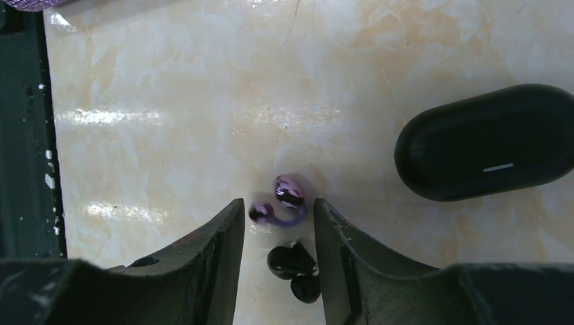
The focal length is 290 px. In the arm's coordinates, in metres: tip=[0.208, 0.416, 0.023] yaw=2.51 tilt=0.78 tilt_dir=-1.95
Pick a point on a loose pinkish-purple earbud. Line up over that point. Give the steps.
Loose pinkish-purple earbud: pixel (287, 196)
Spot straight below the gripper: (281, 202)
Gap right in the image ≈ 0.003 m
Gap up in the image ≈ 0.004 m
Image right, in the arm's axes = (cos(yaw), sin(yaw)) = (cos(2.51), sin(2.51)) = (-0.807, 0.590)
Image up, in the arm's axes = (-sin(yaw), cos(yaw)) = (-0.590, -0.807)
Move = gap right · image right + gap up · image up = 0.003 · (-0.807, 0.590) + 0.004 · (-0.590, -0.807) = (-0.005, -0.001) m
New position = tip + move = (0.208, 0.416) + (-0.005, -0.001) = (0.203, 0.415) m
Length of the move = √((-0.005)² + (-0.001)²) = 0.005 m
Already lined up (within 0.02 m)? 0.005 < 0.02, so yes
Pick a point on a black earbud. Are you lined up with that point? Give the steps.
Black earbud: pixel (294, 265)
Spot straight below the gripper: (281, 202)
Gap right in the image ≈ 0.008 m
Gap up in the image ≈ -0.031 m
Image right, in the arm's axes = (cos(yaw), sin(yaw)) = (cos(2.51), sin(2.51)) = (-0.807, 0.590)
Image up, in the arm's axes = (-sin(yaw), cos(yaw)) = (-0.590, -0.807)
Move = gap right · image right + gap up · image up = 0.008 · (-0.807, 0.590) + (-0.031) · (-0.590, -0.807) = (0.012, 0.030) m
New position = tip + move = (0.208, 0.416) + (0.012, 0.030) = (0.220, 0.446) m
Length of the move = √(0.012² + 0.030²) = 0.032 m
Lined up (within 0.02 m)? 0.032 ≥ 0.02, so no
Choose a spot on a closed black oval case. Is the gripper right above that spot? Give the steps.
Closed black oval case: pixel (490, 142)
Spot straight below the gripper: (281, 202)
Gap right in the image ≈ 0.085 m
Gap up in the image ≈ 0.034 m
Image right, in the arm's axes = (cos(yaw), sin(yaw)) = (cos(2.51), sin(2.51)) = (-0.807, 0.590)
Image up, in the arm's axes = (-sin(yaw), cos(yaw)) = (-0.590, -0.807)
Move = gap right · image right + gap up · image up = 0.085 · (-0.807, 0.590) + 0.034 · (-0.590, -0.807) = (-0.089, 0.023) m
New position = tip + move = (0.208, 0.416) + (-0.089, 0.023) = (0.119, 0.439) m
Length of the move = √((-0.089)² + 0.023²) = 0.092 m
Lined up (within 0.02 m)? 0.092 ≥ 0.02, so no
